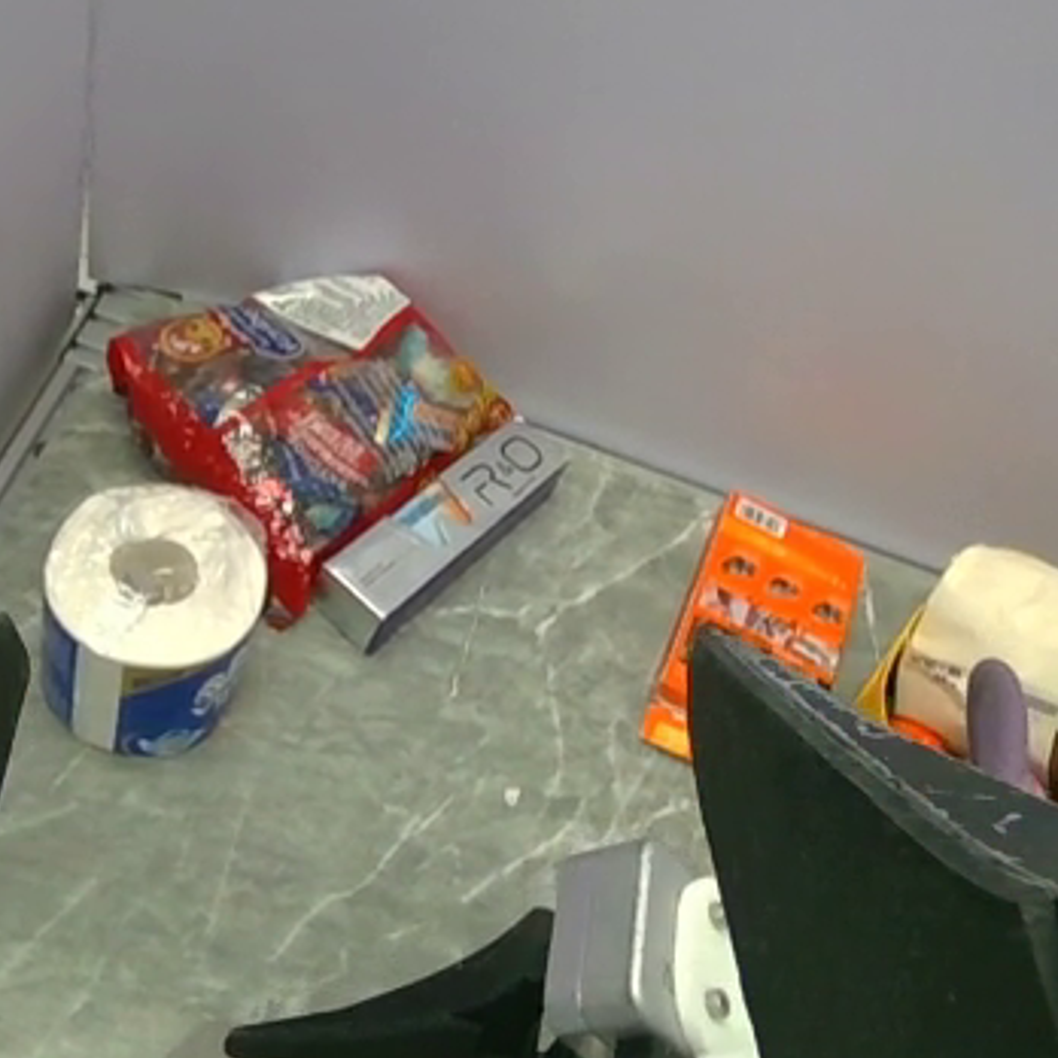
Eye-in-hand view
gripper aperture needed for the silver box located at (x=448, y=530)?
~2.0 inches

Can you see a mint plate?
No

